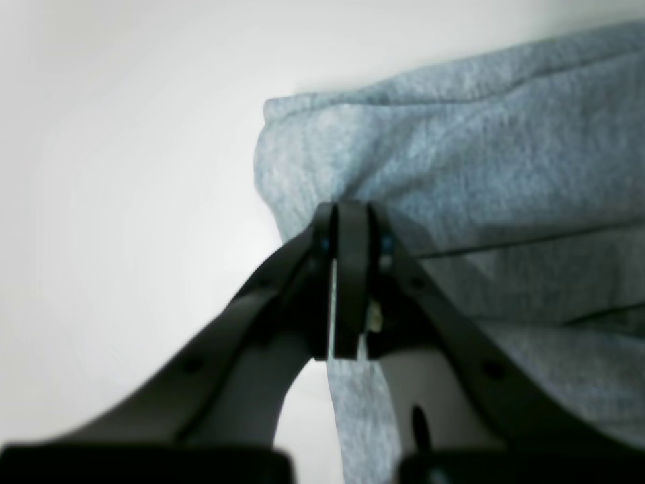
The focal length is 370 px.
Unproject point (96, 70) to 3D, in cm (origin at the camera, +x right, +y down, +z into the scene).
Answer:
(-11.7, -8.9, 19.9)

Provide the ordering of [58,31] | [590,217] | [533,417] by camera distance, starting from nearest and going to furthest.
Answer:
1. [533,417]
2. [590,217]
3. [58,31]

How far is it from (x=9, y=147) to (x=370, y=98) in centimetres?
21.6

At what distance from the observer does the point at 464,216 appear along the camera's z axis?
131 millimetres

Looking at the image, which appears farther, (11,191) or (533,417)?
(11,191)

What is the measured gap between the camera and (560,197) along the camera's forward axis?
0.404 feet

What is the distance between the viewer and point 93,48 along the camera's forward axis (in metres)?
0.198

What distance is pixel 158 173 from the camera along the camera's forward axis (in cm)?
19.7

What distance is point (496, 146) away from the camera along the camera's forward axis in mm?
124

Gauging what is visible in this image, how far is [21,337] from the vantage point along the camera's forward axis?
0.783ft

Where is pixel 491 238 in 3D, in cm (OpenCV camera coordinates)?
(6.3, -0.1, 13.1)

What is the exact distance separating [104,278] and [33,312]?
5.9 cm

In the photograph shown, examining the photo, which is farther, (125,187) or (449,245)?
(125,187)

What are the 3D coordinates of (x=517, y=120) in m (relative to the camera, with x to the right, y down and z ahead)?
(0.068, -0.042, 0.122)

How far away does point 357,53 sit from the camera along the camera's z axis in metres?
0.156

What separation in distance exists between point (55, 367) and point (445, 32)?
28.3 cm

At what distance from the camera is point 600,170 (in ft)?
0.391

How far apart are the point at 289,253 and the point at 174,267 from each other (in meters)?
0.125

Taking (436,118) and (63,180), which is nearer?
(436,118)

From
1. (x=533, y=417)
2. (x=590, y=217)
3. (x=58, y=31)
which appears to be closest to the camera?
(x=533, y=417)

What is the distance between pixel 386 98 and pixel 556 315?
0.343 ft

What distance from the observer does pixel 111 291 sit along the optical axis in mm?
216

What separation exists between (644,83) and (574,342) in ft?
0.310
